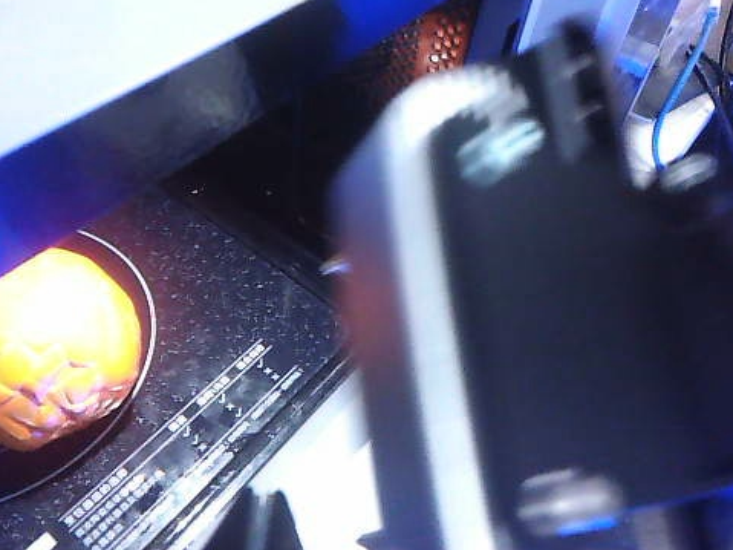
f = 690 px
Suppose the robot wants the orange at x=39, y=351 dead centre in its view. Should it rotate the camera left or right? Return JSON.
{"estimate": "left"}
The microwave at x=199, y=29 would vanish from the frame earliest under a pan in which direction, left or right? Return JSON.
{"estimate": "right"}
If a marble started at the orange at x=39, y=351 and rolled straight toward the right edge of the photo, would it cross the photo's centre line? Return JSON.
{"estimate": "yes"}
